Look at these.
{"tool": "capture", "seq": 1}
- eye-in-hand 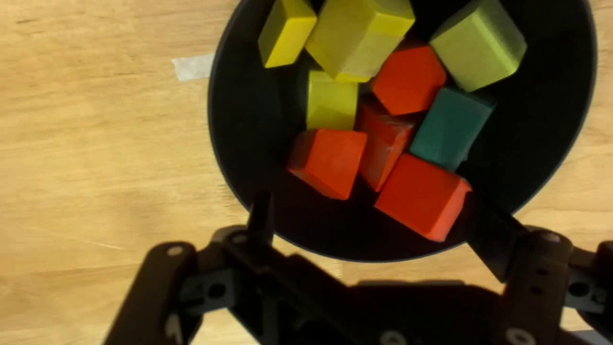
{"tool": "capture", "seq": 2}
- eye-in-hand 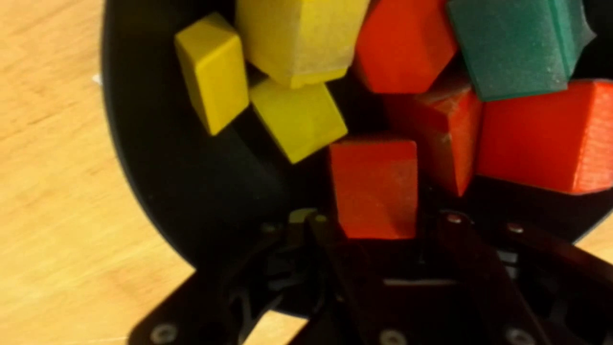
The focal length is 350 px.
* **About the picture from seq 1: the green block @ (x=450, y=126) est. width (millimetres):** 28
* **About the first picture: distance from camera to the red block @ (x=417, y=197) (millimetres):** 198
